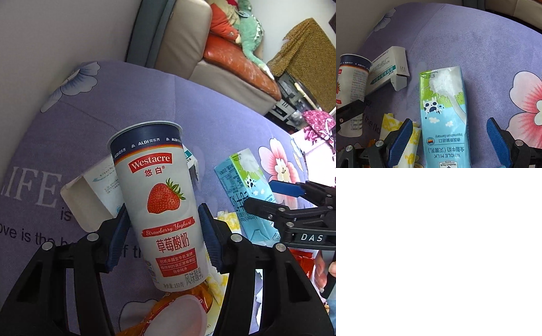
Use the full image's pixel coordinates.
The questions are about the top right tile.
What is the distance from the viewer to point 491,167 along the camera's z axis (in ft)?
0.360

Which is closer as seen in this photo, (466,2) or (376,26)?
(376,26)

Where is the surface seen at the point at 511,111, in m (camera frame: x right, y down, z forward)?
(0.095, 0.035, 0.128)

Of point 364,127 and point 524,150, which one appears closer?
point 524,150

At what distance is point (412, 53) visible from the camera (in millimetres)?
198

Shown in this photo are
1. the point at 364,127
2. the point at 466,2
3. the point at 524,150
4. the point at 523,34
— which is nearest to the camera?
the point at 524,150

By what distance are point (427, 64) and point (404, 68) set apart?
0.037 meters

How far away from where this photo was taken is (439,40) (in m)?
0.192

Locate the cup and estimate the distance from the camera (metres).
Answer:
(352, 96), 0.119 metres

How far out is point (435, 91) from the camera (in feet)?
0.411

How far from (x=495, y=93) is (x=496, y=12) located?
80.0 cm

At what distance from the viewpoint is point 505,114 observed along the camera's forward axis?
0.424 ft

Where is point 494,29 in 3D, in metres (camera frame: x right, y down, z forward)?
(0.096, -0.099, 0.173)

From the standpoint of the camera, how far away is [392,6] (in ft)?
1.022

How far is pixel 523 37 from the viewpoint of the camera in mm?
153

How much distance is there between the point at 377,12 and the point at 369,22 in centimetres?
4.1

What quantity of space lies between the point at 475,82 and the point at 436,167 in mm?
118

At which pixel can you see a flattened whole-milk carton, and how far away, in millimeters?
[444, 119], 113 millimeters

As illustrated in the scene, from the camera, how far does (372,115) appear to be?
18.1cm
